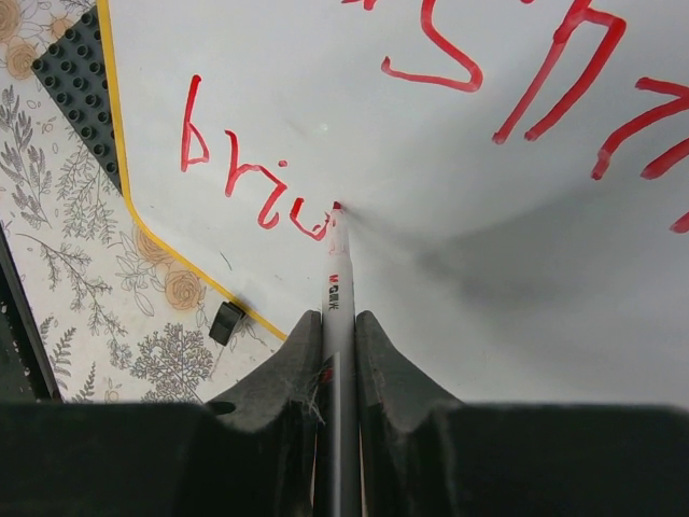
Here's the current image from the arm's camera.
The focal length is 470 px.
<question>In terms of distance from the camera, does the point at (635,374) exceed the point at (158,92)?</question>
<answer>no</answer>
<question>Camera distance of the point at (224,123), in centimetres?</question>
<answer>The point at (224,123) sits 19.6 cm from the camera.</answer>
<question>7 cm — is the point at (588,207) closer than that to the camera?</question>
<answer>no</answer>
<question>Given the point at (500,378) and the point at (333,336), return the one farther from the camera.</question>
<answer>Between the point at (500,378) and the point at (333,336), the more distant from the lens is the point at (500,378).</answer>
